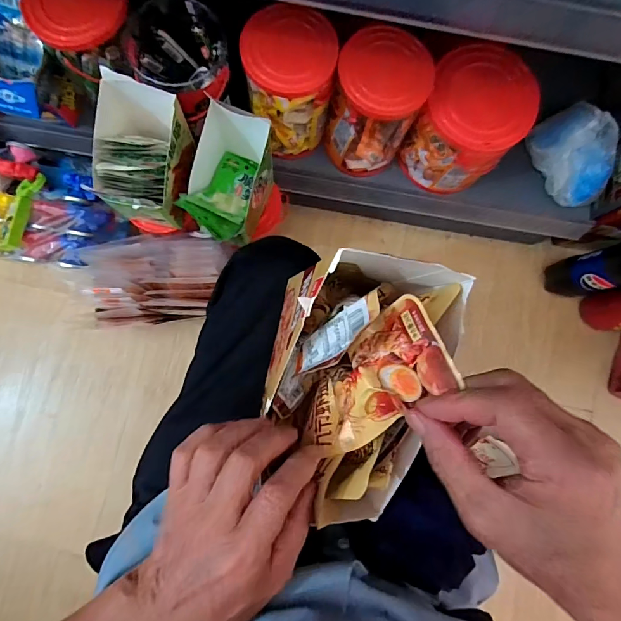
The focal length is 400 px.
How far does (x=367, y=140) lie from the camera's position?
2.167 feet

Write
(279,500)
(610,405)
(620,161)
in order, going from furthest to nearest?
(610,405) → (620,161) → (279,500)

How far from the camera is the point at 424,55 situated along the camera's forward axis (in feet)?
1.801

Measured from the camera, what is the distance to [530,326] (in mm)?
940

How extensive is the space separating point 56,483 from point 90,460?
77 millimetres

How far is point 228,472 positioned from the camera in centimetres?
22.0

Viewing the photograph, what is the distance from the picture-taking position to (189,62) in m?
0.607

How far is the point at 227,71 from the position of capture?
557 millimetres

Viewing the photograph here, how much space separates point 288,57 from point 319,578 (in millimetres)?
591

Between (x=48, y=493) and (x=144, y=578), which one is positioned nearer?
(x=144, y=578)

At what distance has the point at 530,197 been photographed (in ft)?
2.481

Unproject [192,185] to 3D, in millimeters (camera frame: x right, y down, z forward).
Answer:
(-169, -178, 567)

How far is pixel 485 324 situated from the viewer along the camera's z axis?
3.211ft

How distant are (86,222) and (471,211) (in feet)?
2.323

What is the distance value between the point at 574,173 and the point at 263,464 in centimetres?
76.1

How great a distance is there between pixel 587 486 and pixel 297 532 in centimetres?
16.4

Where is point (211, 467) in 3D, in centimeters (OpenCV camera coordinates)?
(-5.6, 8.9, 22.4)

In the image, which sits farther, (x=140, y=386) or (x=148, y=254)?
(x=140, y=386)

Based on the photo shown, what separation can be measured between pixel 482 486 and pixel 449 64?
0.586 m

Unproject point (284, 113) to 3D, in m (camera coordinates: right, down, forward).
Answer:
(-0.039, -0.296, 0.596)

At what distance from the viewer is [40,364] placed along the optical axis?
0.797 meters

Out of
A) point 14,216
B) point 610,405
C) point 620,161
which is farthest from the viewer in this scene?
point 610,405

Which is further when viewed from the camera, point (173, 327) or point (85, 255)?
point (173, 327)
